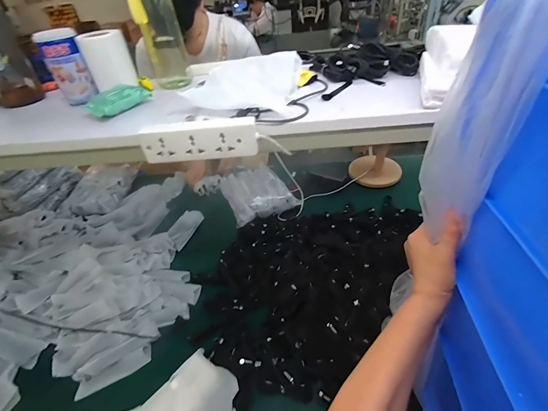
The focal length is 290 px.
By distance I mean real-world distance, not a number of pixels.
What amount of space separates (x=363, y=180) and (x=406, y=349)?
0.794 meters

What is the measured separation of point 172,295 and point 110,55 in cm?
55.6

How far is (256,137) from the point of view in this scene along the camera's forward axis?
420mm

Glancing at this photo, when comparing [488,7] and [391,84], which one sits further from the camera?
[391,84]

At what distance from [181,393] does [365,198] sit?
2.500ft

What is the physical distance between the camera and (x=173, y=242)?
906mm

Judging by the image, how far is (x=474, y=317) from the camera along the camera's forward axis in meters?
0.300

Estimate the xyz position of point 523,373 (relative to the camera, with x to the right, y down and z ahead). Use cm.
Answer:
(20.8, 14.0, 24.2)

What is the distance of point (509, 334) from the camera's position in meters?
0.262

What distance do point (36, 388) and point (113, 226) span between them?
478mm

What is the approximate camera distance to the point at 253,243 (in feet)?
2.882

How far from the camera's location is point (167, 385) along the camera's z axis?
23.40 inches

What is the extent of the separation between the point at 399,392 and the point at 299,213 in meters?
0.685

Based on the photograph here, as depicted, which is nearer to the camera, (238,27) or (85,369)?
(85,369)

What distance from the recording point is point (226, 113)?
0.472 meters

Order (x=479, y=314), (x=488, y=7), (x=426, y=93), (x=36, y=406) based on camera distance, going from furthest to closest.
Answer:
(x=36, y=406) → (x=426, y=93) → (x=479, y=314) → (x=488, y=7)

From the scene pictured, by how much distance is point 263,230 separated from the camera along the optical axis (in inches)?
35.92

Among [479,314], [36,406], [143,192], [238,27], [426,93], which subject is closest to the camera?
[479,314]

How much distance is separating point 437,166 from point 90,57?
601 millimetres

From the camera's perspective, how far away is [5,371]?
0.645m

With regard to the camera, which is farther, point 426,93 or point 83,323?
point 83,323

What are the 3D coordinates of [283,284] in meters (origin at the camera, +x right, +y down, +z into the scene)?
(0.025, 0.200, 0.736)

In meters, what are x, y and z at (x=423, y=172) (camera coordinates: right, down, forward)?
(0.163, -0.036, 0.316)
